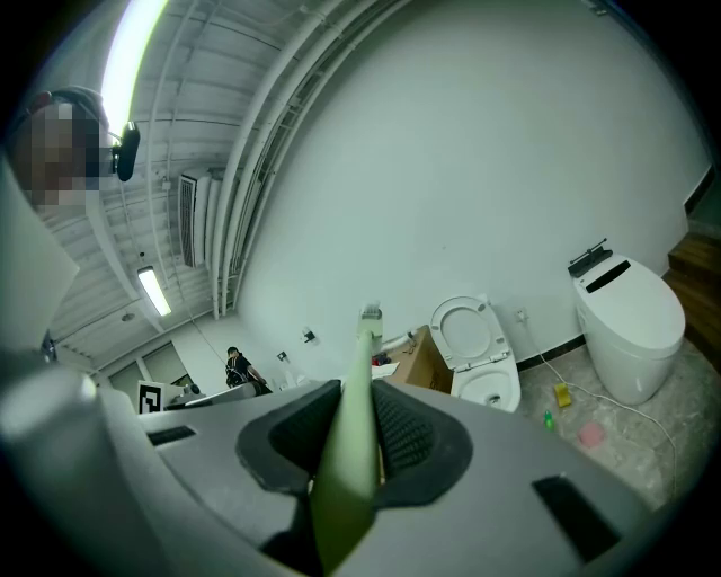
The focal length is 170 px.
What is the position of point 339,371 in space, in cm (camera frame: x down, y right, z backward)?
(94.7, -23.9, -196.5)

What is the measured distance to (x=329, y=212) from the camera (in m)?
1.258

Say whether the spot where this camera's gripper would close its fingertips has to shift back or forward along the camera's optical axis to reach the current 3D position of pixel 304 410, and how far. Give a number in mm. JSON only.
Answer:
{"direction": "back", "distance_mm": 35}

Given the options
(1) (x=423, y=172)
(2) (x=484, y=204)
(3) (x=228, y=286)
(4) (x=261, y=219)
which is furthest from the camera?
(3) (x=228, y=286)

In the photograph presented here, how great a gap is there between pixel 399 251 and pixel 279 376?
315.9 centimetres

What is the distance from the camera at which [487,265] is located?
836 millimetres

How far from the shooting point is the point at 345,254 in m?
1.323

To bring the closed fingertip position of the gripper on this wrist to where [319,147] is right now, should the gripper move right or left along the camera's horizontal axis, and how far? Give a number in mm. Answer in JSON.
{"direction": "left", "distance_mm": 309}

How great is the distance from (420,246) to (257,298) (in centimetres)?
245.7

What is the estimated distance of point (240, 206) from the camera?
1.366m

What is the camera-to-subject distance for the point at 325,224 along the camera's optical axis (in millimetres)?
1322

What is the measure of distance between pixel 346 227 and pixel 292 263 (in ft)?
2.577

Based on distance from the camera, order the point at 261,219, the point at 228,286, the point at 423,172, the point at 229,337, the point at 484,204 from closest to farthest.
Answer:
1. the point at 484,204
2. the point at 423,172
3. the point at 261,219
4. the point at 228,286
5. the point at 229,337

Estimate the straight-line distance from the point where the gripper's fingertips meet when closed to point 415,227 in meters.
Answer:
1.057

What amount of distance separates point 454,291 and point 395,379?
642 mm

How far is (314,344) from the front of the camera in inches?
79.37

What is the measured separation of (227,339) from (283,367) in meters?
1.288

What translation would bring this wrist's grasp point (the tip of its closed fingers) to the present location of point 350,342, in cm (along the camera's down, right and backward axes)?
(42.9, -7.7, -155.8)

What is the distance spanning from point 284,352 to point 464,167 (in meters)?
3.109

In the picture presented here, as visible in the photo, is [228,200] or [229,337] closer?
[228,200]

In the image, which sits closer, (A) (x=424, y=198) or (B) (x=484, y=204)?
(B) (x=484, y=204)

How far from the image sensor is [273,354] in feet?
9.718

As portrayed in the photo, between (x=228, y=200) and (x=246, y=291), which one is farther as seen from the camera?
(x=246, y=291)

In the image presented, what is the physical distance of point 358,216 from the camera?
45.35 inches

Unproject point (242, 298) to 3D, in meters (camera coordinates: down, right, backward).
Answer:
(0.073, -2.132, -2.756)

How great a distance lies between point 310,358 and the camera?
2229 mm

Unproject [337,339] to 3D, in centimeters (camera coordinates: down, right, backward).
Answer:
(48.6, -23.2, -175.7)
